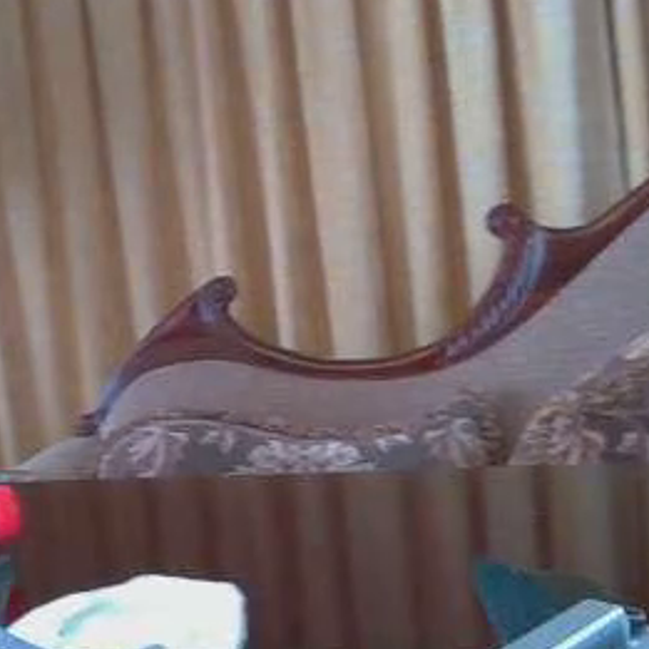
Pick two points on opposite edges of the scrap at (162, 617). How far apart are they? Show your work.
True size ≈ 9.0 cm
Edge pixels: (21, 617), (247, 617)
Size in pixels = 247 - 21 = 226 px
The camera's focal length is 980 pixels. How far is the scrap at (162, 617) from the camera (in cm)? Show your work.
Depth = focal length · true size / size in pixels = 980 · 9.0 / 226 = 39.0 cm
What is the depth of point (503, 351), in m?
1.759
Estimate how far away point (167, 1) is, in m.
2.421
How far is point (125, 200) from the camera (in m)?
2.530
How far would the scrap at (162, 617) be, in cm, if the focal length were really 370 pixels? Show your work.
Depth = focal length · true size / size in pixels = 370 · 9.0 / 226 = 14.7 cm
